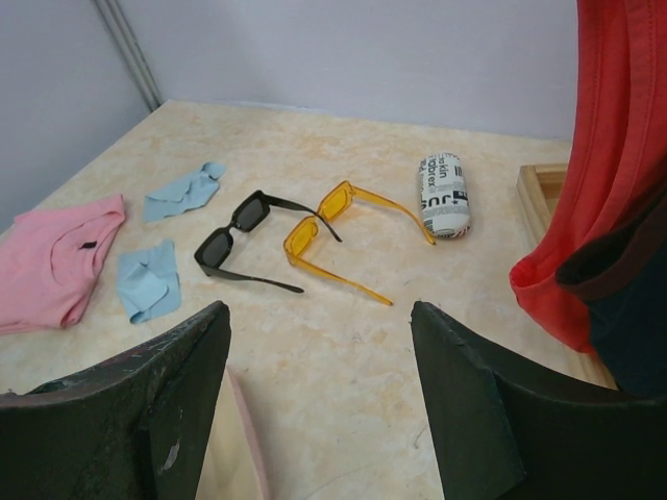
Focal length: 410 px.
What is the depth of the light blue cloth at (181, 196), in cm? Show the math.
Real size ≈ 14.7 cm
Opposite edges: (144, 217), (222, 174)
Size in pixels = √((222 − 144)² + (217 − 174)²) = 89 px
Depth = focal length × real size ÷ size in pixels = 410 × 14.7 ÷ 89 = 67.7 cm
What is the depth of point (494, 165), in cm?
62.3
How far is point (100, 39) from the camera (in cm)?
82.1
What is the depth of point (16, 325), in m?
0.525
